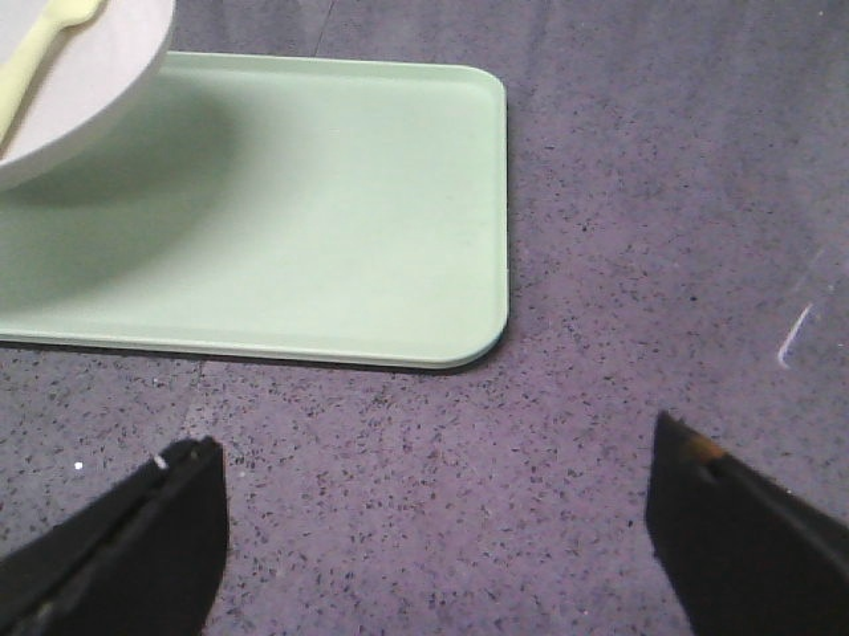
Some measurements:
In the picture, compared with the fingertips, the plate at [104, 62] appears higher.
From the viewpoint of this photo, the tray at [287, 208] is 37.4 cm away.
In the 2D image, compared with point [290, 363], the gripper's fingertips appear lower.
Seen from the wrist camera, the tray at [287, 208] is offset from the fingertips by 8.1 cm left.
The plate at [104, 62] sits 28.8 cm from the gripper's fingertips.
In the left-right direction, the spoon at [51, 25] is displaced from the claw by 18.6 cm left.
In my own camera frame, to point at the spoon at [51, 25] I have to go up.
